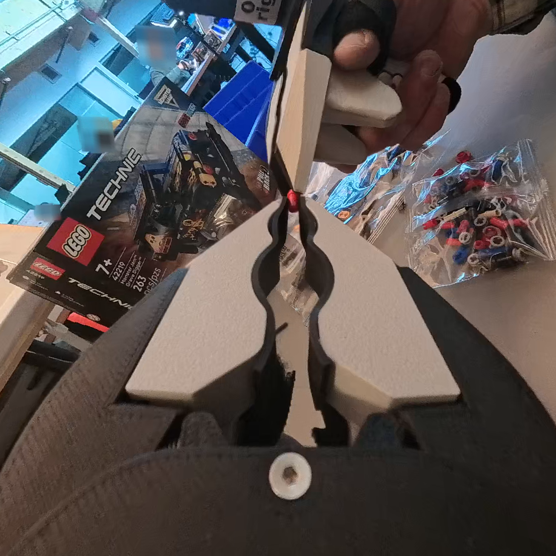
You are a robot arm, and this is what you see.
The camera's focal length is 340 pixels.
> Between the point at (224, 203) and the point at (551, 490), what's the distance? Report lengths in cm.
31.7 centimetres.
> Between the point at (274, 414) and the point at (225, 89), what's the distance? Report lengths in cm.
58.9 centimetres.
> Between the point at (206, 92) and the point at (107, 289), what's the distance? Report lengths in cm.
290.0 centimetres.
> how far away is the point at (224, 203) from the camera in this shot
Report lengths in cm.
33.7 centimetres.
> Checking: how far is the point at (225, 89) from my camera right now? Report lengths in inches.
24.3 inches.
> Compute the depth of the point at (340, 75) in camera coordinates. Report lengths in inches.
6.0 inches.
